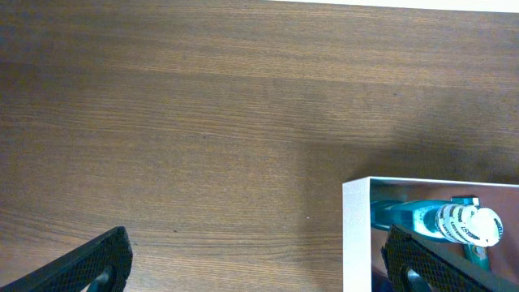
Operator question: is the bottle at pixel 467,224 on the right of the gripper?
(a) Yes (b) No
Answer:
(a) Yes
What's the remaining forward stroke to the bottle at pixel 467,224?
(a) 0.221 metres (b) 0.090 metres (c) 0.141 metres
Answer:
(b) 0.090 metres
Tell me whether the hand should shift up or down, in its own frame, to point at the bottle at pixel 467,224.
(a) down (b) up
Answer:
(a) down
